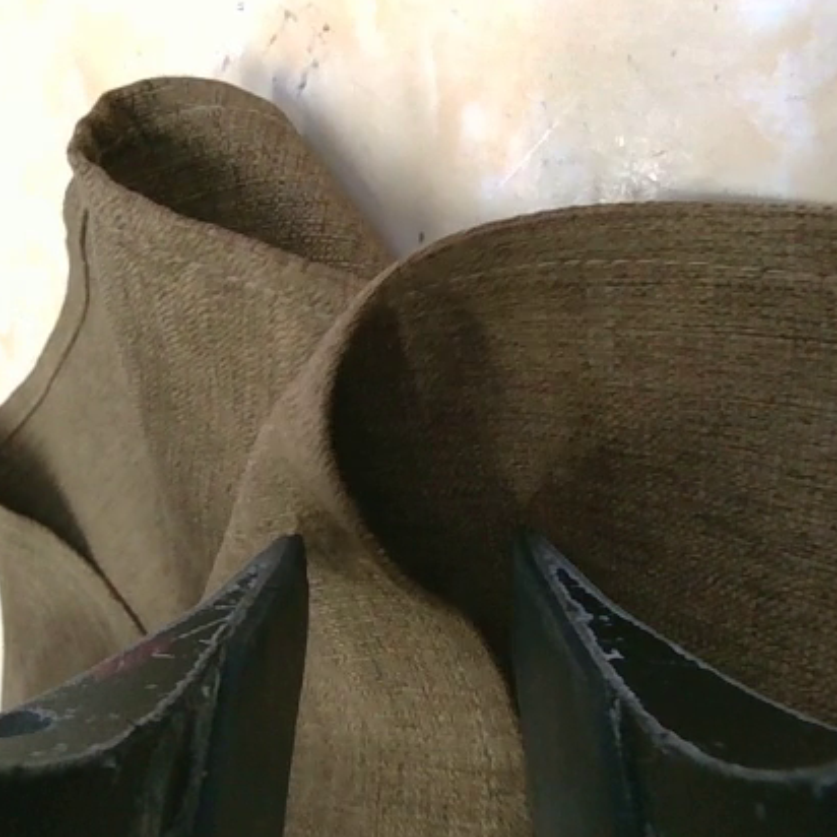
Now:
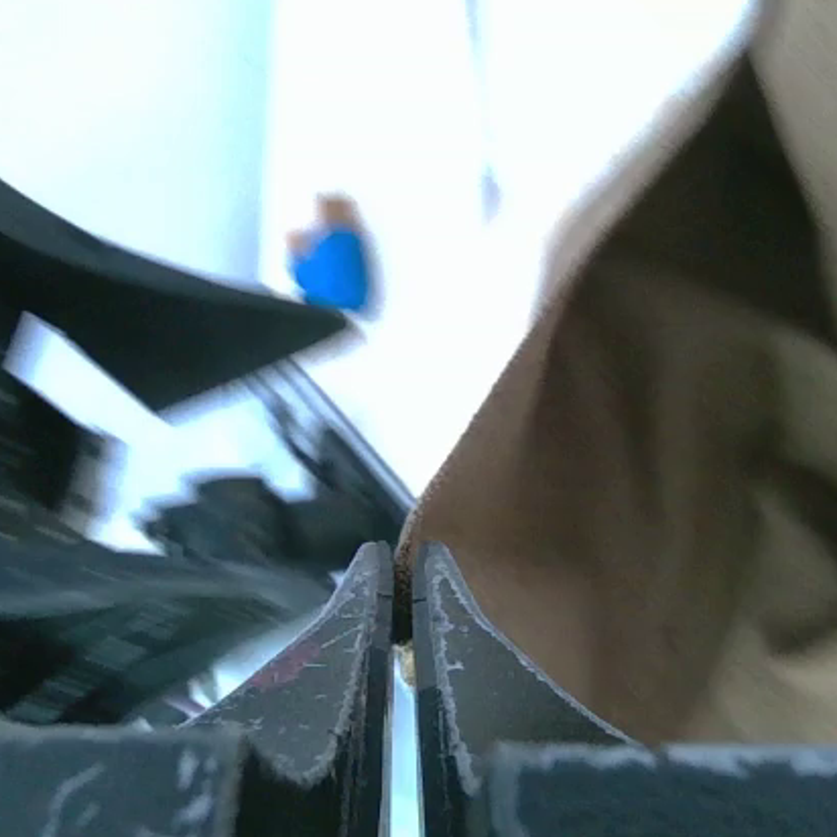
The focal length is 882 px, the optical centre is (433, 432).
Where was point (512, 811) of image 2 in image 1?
on the gripper
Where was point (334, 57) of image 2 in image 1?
out of view
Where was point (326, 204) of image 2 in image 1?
out of view
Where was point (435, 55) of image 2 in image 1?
out of view
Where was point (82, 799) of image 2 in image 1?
on the gripper
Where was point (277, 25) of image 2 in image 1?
out of view
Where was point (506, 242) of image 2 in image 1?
out of view
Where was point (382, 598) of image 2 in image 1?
on the gripper
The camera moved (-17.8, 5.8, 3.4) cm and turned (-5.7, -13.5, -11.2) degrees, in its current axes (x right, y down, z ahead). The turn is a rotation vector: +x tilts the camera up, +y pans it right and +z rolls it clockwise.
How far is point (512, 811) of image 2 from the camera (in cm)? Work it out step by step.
Match in image 1: it moves with the camera, so can't triangulate
Depth ≈ 3.2 cm
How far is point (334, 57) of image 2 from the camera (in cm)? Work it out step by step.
Match in image 1: out of view, so can't triangulate
Depth ≈ 59.8 cm
